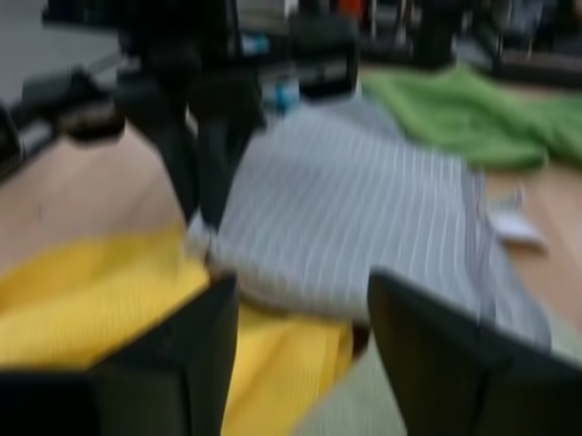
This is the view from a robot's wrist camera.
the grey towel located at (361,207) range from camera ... 24.5 centimeters
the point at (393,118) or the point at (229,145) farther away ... the point at (393,118)
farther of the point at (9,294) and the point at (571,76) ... the point at (571,76)
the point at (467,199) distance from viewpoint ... 28.2 centimeters
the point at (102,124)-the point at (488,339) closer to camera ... the point at (488,339)
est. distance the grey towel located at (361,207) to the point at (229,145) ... 8.8 centimeters
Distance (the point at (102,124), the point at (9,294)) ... 11.5 centimeters
